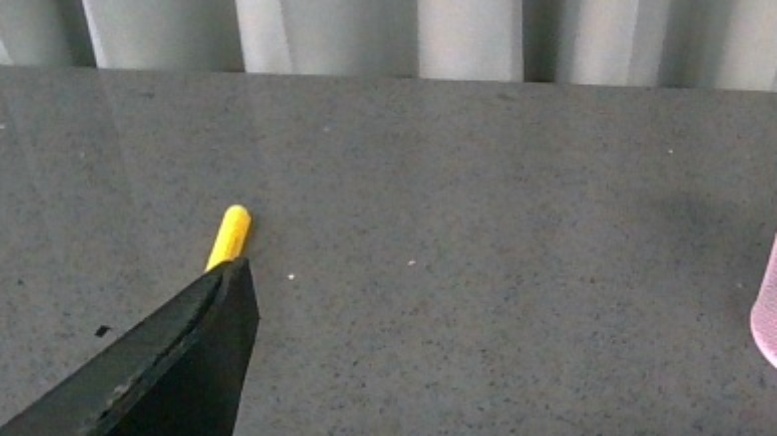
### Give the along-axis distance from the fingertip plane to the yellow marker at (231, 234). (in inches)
11.7 in.

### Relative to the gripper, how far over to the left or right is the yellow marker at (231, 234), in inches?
6.5 in left.

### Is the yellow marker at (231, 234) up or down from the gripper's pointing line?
Down.

